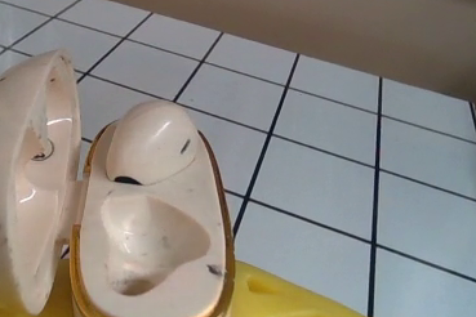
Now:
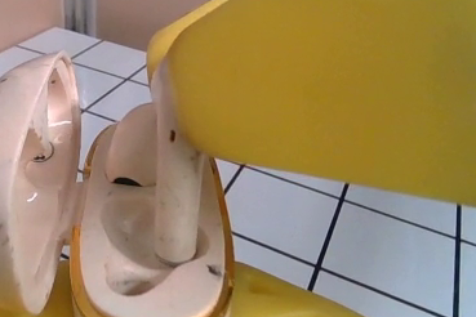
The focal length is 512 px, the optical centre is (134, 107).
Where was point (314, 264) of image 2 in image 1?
[243, 196]
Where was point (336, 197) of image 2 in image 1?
[264, 132]
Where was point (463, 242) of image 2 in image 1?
[382, 171]
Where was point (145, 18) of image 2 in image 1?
out of view
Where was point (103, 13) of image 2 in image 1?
out of view
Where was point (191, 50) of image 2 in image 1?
moved
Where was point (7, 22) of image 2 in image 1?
out of view
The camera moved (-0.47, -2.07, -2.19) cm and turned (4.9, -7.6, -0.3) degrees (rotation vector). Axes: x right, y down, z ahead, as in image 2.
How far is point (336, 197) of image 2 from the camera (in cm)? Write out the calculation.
Same point in image 1: (264, 132)
Lens distortion: small
Without the rotation = (264, 132) rotated by (-4.9, 7.6, 0.3) degrees = (340, 179)
Disparity in y = 179 − 197 = -18 px
Pixels from centre = 179 − 107 = 72 px
Depth = (focal length × move down − pixels from centre × move ahead) / disparity = (512 × (-2.07) − 72 × (-2.19)) / (-18) = (-1059.84 − (-157.68)) / (-18) = -902.16 / (-18) = 50.1 cm
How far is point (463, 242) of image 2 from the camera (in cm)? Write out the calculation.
Same point in image 1: (382, 171)
Lens distortion: too large to triangulate
Depth ≈ 44.3 cm
